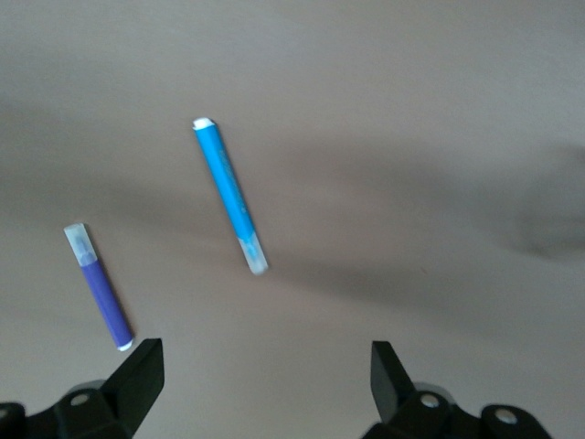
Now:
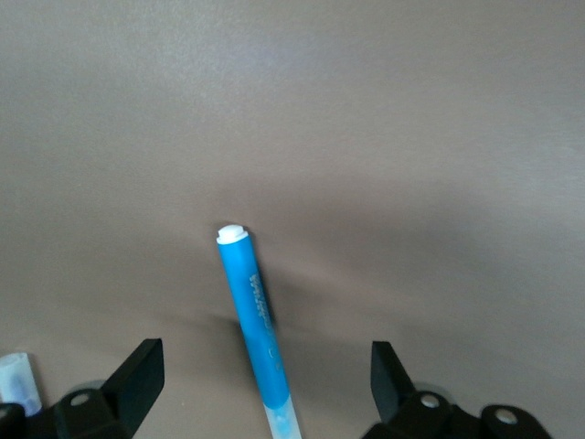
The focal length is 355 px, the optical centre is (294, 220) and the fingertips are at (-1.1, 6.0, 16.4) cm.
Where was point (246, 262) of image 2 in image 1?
[214, 141]
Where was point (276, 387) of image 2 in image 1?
[243, 224]
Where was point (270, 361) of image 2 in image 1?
[238, 208]
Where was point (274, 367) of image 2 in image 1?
[241, 211]
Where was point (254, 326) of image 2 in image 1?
[225, 182]
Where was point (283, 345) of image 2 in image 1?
[247, 200]
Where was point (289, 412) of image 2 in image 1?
[255, 242]
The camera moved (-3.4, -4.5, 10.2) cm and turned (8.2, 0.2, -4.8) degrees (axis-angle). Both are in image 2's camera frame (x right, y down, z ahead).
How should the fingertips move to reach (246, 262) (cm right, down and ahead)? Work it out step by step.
Match in image 1: (214, 141)
Lens distortion: small
Without the rotation = (214, 141) rotated by (-8.2, -0.2, 4.8) degrees = (219, 187)
Disparity in y = 187 - 262 = -75 px
Pixels from centre = 187 - 220 = -33 px
Depth = (focal length * move down - pixels from centre * move ahead) / disparity = (355 * (-4.5) - (-33) * 10.2) / (-75) = (-1597.5 - (-336.6)) / (-75) = -1260.9 / (-75) = 16.8 cm
Right of the camera = (x - centre x) * depth / focal length = (246 - 294) * 16.8 / 355 = -2.3 cm
Down from the camera = (y - centre y) * depth / focal length = (262 - 220) * 16.8 / 355 = 2.0 cm
Offset = (right, down, depth) - fingertips = (-2.3, 2.0, 16.8) - (-1.1, 6.0, 16.4) = (-1.2, -4.0, 0.4) cm
Between the fingers? no
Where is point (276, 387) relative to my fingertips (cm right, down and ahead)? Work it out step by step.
Match in image 1: (243, 224)
Lens distortion: small
Without the rotation = (243, 224) rotated by (-8.2, -0.2, 4.8) degrees = (239, 271)
Disparity in y = 271 - 387 = -116 px
Pixels from centre = 271 - 220 = 51 px
Depth = (focal length * move down - pixels from centre * move ahead) / disparity = (355 * (-4.5) - 51 * 10.2) / (-116) = (-1597.5 - 520.2) / (-116) = -2117.7 / (-116) = 18.3 cm
Right of the camera = (x - centre x) * depth / focal length = (276 - 294) * 18.3 / 355 = -0.9 cm
Down from the camera = (y - centre y) * depth / focal length = (387 - 220) * 18.3 / 355 = 8.6 cm
Offset = (right, down, depth) - fingertips = (-0.9, 8.6, 18.3) - (-1.1, 6.0, 16.4) = (0.2, 2.6, 1.9) cm
Between the fingers? no
